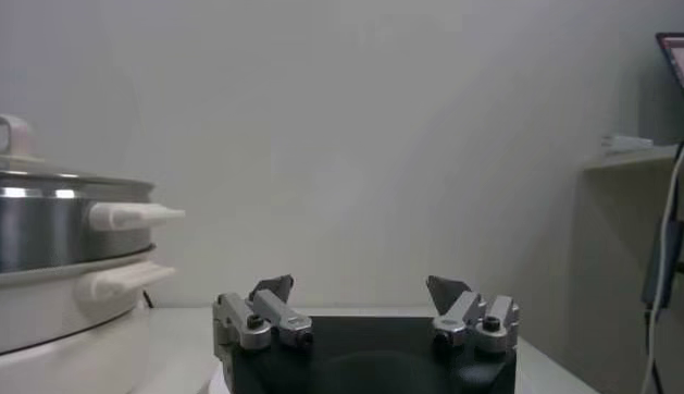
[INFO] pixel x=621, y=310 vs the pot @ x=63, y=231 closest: the pot @ x=63, y=231
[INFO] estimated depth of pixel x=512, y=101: 0.704 m
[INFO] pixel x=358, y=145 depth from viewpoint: 0.693 m
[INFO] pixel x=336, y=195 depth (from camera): 0.690 m
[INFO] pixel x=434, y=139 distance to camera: 0.698 m
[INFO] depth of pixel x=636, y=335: 0.709 m
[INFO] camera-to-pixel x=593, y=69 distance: 0.712 m
